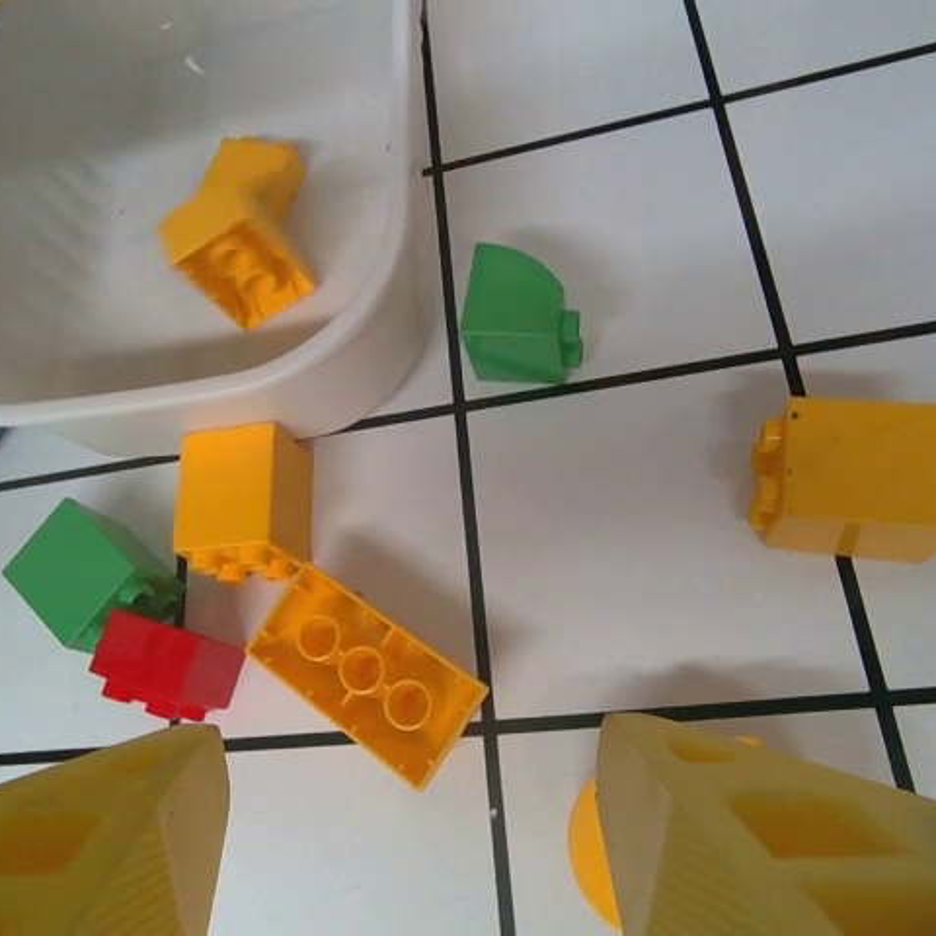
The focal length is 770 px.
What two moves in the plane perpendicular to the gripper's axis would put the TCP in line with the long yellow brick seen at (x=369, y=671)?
left: 8 millimeters / down: 71 millimeters

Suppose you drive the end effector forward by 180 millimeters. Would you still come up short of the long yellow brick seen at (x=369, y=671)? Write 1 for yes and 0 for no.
0

